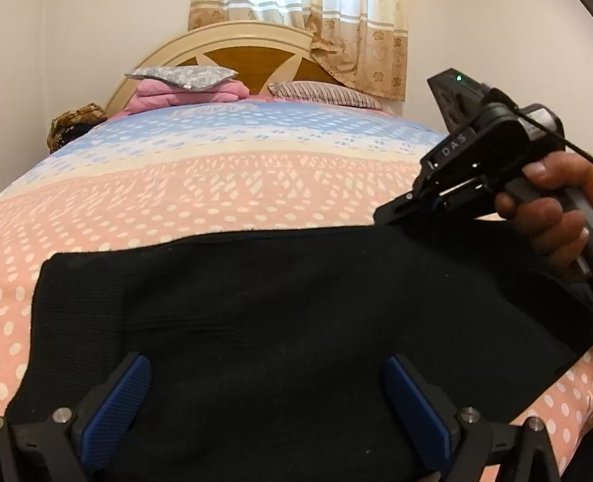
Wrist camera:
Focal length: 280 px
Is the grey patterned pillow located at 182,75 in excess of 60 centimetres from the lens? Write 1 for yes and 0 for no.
1
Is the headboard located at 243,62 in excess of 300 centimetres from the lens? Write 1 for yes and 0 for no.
0
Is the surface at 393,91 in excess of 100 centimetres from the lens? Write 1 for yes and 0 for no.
1
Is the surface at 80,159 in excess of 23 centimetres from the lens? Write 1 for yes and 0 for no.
1
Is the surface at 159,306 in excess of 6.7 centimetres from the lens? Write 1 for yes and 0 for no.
1
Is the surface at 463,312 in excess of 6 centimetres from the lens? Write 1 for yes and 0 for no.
1
